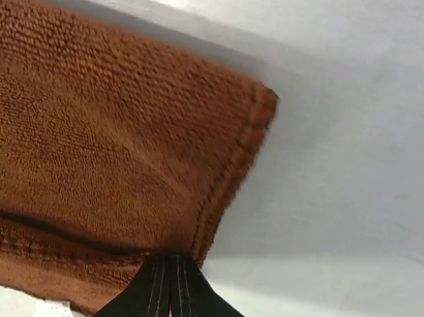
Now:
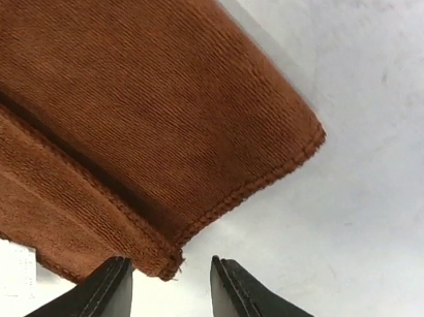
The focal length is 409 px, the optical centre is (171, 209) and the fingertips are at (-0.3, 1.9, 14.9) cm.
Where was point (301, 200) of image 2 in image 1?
[302, 188]
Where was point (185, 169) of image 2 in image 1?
[138, 196]
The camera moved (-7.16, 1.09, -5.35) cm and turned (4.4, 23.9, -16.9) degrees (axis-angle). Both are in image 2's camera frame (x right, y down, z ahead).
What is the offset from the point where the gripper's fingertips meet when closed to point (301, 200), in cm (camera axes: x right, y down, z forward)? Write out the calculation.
Same point in image 1: (302, 188)
Lens distortion: small
Without the rotation = (302, 188) rotated by (-4.4, -23.9, 16.9) degrees = (125, 232)
Disparity in x = 125 - 301 = -176 px
Pixels from centre = 125 - 171 = -46 px
Depth = (focal length × move right - pixels from centre × move ahead) / disparity = (409 × (-7.16) - (-46) × (-5.35)) / (-176) = (-2928.44 - 246.1) / (-176) = -3174.54 / (-176) = 18.0 cm
Right of the camera = (x - centre x) × depth / focal length = (301 - 171) × 18.0 / 409 = 5.7 cm
Down from the camera = (y - centre y) × depth / focal length = (200 - 209) × 18.0 / 409 = -0.4 cm
Offset = (right, down, depth) - fingertips = (5.7, -0.4, 18.0) - (-0.3, 1.9, 14.9) = (6.0, -2.3, 3.1) cm
Between the fingers? no
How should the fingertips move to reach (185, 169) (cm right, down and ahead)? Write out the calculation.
Same point in image 1: (138, 196)
Lens distortion: small
Without the rotation = (138, 196) rotated by (-4.4, -23.9, 16.9) degrees = (-47, 190)
Disparity in x = -47 - 185 = -232 px
Pixels from centre = -47 - 171 = -218 px
Depth = (focal length × move right - pixels from centre × move ahead) / disparity = (409 × (-7.16) - (-218) × (-5.35)) / (-232) = (-2928.44 - 1166.3) / (-232) = -4094.74 / (-232) = 17.6 cm
Right of the camera = (x - centre x) × depth / focal length = (185 - 171) × 17.6 / 409 = 0.6 cm
Down from the camera = (y - centre y) × depth / focal length = (169 - 209) × 17.6 / 409 = -1.7 cm
Offset = (right, down, depth) - fingertips = (0.6, -1.7, 17.6) - (-0.3, 1.9, 14.9) = (0.9, -3.6, 2.7) cm
Between the fingers? no
